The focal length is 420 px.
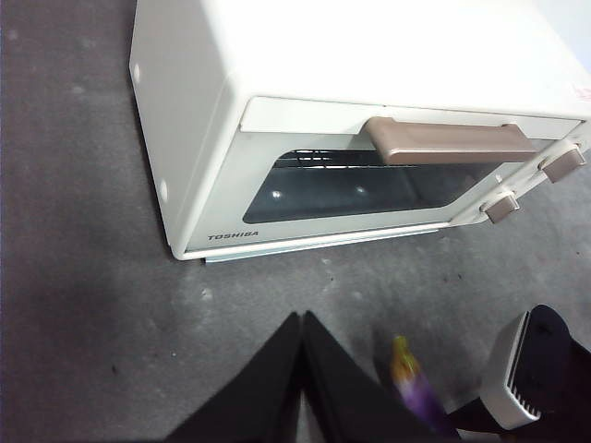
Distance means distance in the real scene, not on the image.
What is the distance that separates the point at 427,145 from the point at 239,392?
0.646 feet

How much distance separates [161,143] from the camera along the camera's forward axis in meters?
0.318

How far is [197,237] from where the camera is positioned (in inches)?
12.01

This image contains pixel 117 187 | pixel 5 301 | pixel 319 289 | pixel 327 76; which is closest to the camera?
pixel 327 76

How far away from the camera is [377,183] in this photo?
0.472 meters

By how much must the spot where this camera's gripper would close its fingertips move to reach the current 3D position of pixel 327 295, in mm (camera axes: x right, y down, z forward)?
(22, 40, 272)

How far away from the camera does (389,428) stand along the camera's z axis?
0.216 ft

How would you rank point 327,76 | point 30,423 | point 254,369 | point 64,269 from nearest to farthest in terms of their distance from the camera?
point 254,369 < point 327,76 < point 30,423 < point 64,269

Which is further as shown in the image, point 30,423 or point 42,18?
point 42,18

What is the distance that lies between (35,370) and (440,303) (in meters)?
0.366

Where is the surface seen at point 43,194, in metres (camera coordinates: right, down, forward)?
(-0.206, -0.022, 0.336)

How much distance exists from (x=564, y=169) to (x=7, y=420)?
46.7cm

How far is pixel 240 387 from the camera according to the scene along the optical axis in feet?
0.268

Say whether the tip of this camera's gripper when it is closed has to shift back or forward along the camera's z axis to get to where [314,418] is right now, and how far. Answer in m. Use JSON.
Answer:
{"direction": "back", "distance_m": 0.032}

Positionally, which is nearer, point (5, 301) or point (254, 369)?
point (254, 369)

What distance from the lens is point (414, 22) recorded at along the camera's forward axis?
0.281m

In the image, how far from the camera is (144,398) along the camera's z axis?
289mm

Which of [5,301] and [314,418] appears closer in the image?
[314,418]

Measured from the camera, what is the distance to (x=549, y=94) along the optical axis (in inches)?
12.39

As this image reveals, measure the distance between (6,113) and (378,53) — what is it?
32.0 cm

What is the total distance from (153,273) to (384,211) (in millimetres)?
208

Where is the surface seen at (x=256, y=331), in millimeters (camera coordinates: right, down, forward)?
(-38, 91, 347)

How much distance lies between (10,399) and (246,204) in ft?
0.619

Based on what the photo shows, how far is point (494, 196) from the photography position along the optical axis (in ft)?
1.434

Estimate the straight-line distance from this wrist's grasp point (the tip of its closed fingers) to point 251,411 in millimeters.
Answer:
51

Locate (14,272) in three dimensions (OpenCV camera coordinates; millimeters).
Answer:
(-203, 36, 297)

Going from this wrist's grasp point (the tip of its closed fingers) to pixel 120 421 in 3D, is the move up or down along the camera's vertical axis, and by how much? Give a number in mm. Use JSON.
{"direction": "down", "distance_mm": 101}
